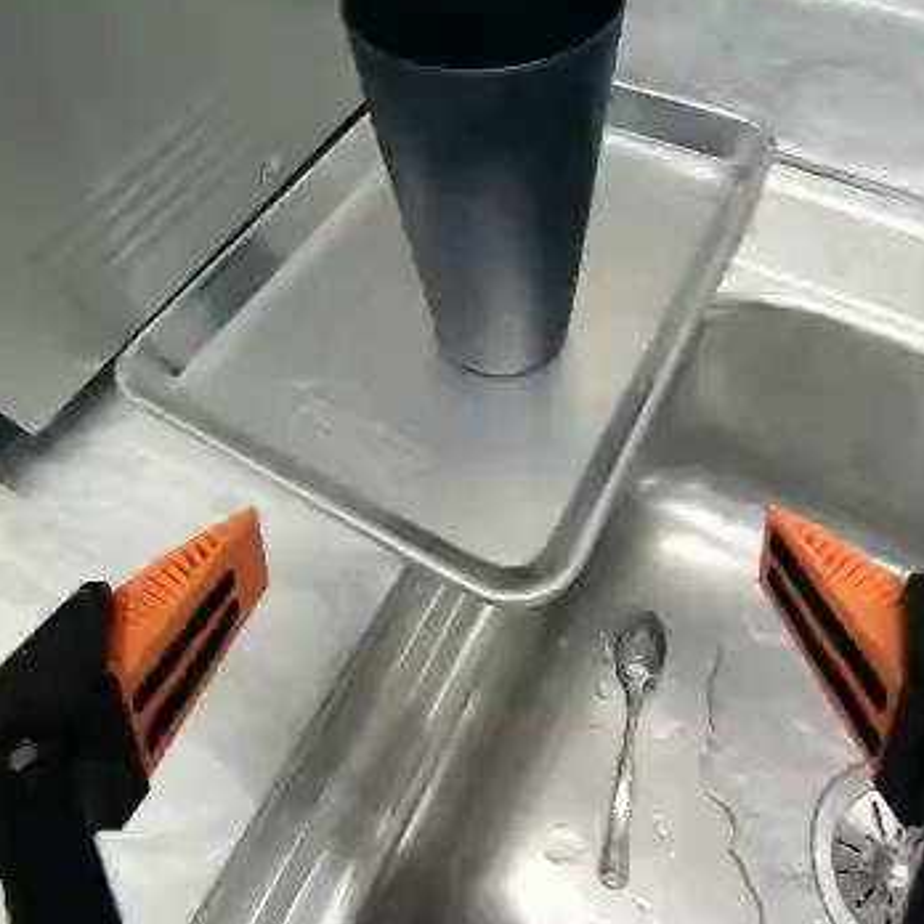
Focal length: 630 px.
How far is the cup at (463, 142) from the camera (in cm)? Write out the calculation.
True size ≈ 7.5 cm
Edge pixels: (376, 127), (595, 165)
Size in pixels = √((595 − 376)² + (165 − 127)²) = 222 px
Depth = focal length × true size ÷ size in pixels = 630 × 7.5 ÷ 222 = 21.3 cm
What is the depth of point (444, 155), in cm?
19.8
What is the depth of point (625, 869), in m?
0.38
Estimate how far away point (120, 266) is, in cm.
27.0
